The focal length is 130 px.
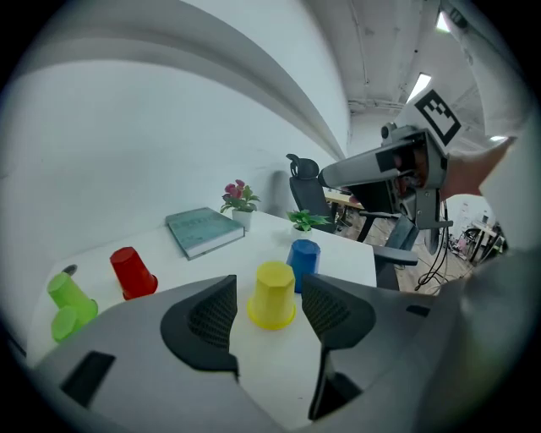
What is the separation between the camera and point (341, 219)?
273.2 centimetres

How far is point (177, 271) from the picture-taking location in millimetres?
215

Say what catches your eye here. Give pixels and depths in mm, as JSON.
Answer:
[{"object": "yellow cup", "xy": [272, 294], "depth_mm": 129}, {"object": "blue cup", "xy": [303, 258], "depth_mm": 189}]

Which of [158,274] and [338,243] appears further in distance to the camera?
[338,243]

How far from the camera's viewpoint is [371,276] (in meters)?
0.226

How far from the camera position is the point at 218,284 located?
0.075m

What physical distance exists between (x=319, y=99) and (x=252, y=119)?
2.459 ft

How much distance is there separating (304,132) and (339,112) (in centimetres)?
135.1

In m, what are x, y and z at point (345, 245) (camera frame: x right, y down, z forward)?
(0.226, 0.093, 0.346)

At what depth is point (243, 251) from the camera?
0.998 ft

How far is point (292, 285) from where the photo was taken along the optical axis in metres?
0.137

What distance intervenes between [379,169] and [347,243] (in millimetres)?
326

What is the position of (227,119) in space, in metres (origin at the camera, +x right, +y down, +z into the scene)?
(-0.185, -0.416, 0.468)

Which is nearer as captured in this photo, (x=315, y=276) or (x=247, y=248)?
(x=315, y=276)

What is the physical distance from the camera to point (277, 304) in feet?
0.435

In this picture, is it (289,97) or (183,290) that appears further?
(289,97)

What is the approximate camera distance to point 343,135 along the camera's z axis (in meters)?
2.261

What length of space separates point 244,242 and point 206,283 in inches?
10.69
